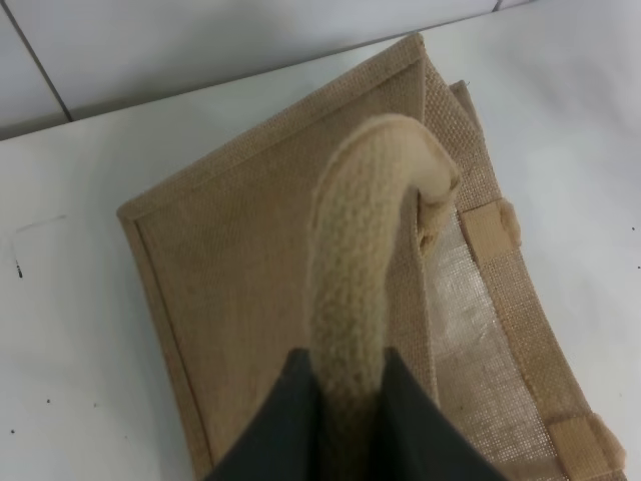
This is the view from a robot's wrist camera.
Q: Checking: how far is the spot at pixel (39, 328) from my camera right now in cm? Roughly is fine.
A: 38 cm
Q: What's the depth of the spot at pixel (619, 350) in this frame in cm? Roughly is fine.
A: 41 cm
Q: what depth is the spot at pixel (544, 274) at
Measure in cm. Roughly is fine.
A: 41 cm
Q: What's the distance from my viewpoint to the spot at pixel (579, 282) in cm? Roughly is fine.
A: 41 cm
